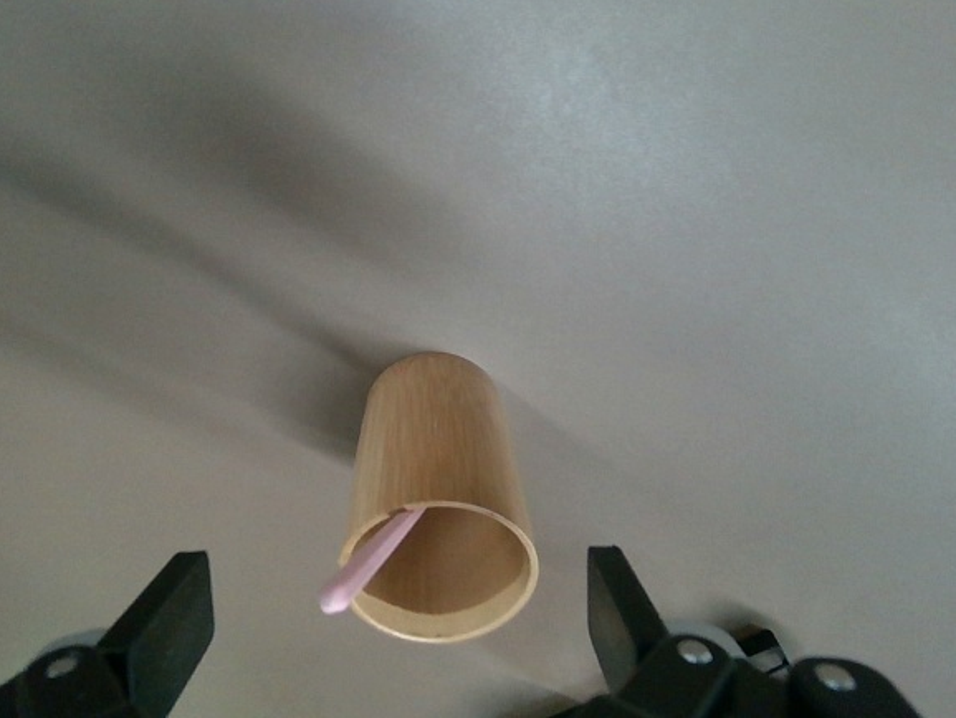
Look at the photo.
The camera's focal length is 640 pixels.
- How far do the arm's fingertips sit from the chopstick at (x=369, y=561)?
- ~0.034 m
